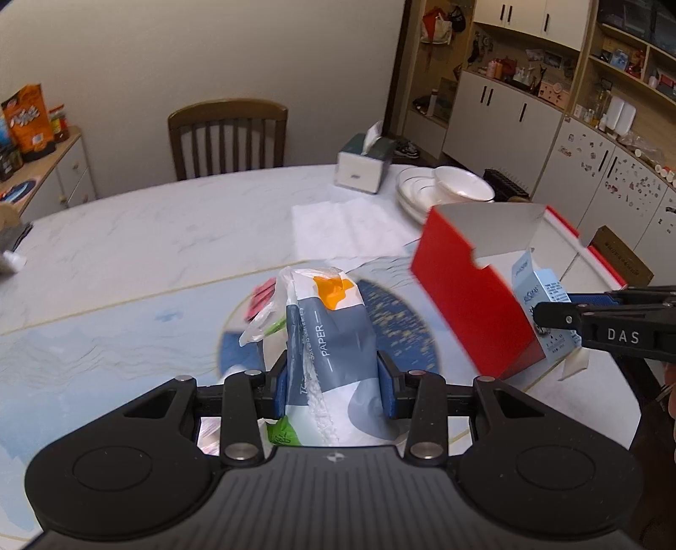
From the camera, how far is the point at x=478, y=331? A rough figure will do. approximately 0.3 meters
Distance of the point at x=465, y=51 from the lens? A rough figure will do. approximately 2.0 meters
the point at x=145, y=74 further from lens than the point at x=238, y=401 yes
Please determine how far apart the point at x=145, y=74 and the point at x=478, y=331 are. A rough figure will do. approximately 1.2 meters
Which of the point at x=555, y=177 and the point at x=451, y=101 is at the front, depth-wise? the point at x=555, y=177
How far from the camera would you say the point at x=511, y=150 is? A rough figure will do. approximately 1.9 meters
The point at x=511, y=150 is how far from the point at x=465, y=51? A rough figure will do. approximately 1.0 meters
